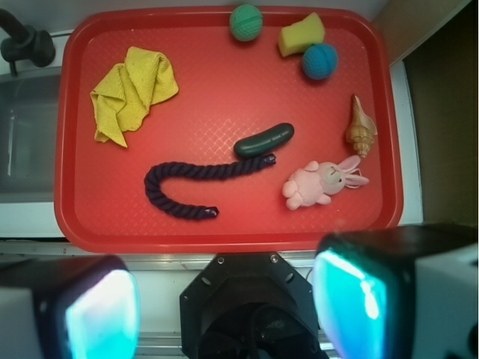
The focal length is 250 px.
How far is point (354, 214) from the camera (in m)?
0.305
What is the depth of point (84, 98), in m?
0.312
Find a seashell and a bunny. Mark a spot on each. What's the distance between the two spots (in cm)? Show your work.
Seashell: pixel (361, 128), depth: about 28.7 cm
Bunny: pixel (320, 183), depth: about 27.6 cm
Difference in the image plane: about 8.6 cm
Depth difference = 28.7 - 27.6 = 1.1 cm
Straight-line distance = sqrt(difference in the image plane^2 + depth difference^2) = sqrt(8.6^2 + 1.1^2) = 8.7 cm
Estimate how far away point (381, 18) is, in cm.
30.3
